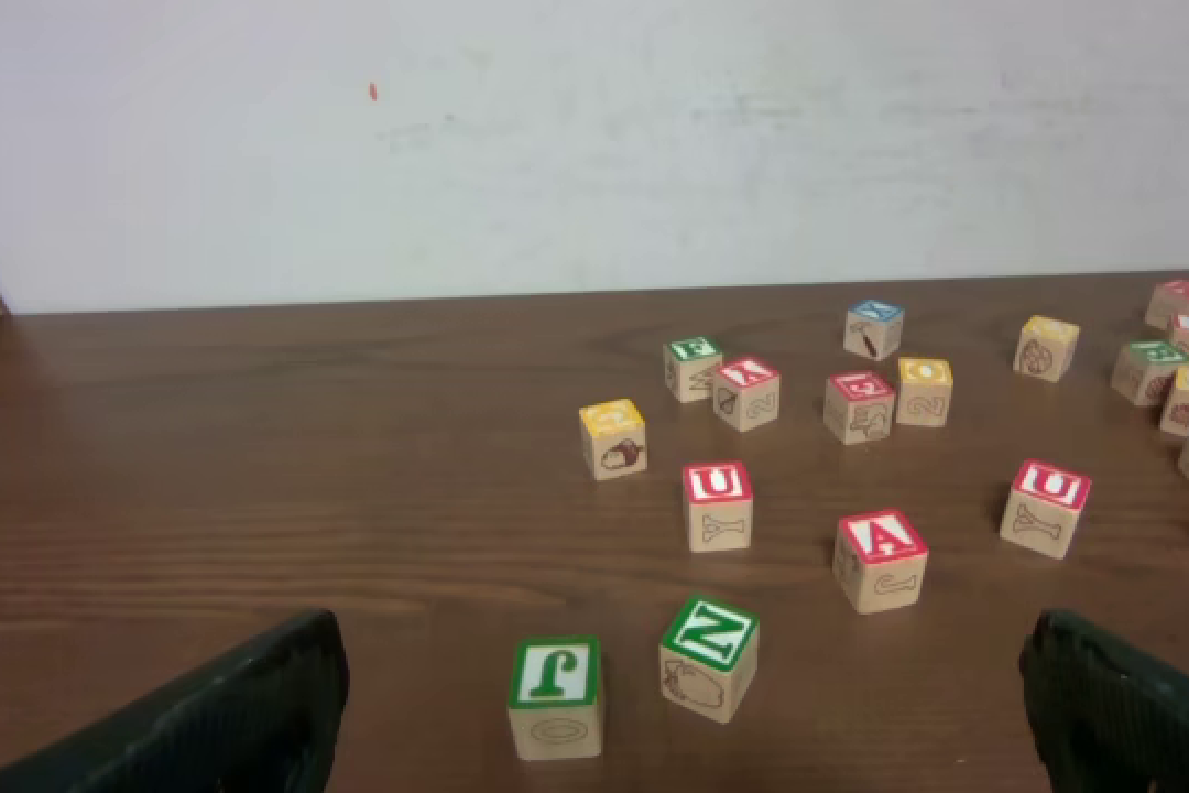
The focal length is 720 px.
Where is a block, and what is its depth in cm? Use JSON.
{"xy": [707, 657], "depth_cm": 25.7}
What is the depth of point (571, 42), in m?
0.527
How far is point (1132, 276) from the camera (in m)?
0.620
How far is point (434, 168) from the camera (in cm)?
56.9
